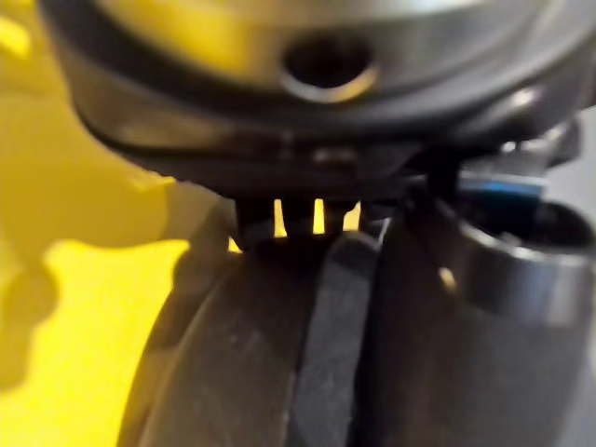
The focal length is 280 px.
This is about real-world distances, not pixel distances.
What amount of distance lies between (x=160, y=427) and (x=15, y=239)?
5.9cm

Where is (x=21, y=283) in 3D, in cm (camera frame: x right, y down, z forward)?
(-7.2, 1.1, 6.8)

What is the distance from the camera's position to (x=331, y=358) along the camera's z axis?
2.38 inches

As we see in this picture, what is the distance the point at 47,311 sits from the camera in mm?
72

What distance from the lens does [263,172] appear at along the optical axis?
0.063 metres

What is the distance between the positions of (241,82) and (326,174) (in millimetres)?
26

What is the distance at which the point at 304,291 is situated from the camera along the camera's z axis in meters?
0.067

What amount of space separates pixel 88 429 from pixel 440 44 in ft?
0.383

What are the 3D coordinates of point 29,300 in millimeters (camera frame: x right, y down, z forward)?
(-71, 15, 69)

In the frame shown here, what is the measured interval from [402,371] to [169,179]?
0.101 meters

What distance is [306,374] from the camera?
0.057m

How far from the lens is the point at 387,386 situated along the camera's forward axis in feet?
0.190

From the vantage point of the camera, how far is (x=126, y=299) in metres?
0.087

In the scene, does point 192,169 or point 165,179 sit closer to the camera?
point 192,169

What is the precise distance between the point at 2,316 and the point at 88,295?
0.018 meters

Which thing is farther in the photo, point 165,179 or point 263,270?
point 165,179

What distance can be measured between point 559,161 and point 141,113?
0.351 feet

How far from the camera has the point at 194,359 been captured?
0.069 meters

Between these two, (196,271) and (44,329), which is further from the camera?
(196,271)

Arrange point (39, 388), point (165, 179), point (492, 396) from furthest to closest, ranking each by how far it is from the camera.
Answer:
point (165, 179), point (39, 388), point (492, 396)

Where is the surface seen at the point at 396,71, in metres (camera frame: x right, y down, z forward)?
(0.013, -0.025, 0.042)

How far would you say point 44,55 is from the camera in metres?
0.078

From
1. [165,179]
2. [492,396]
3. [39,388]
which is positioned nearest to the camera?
[492,396]
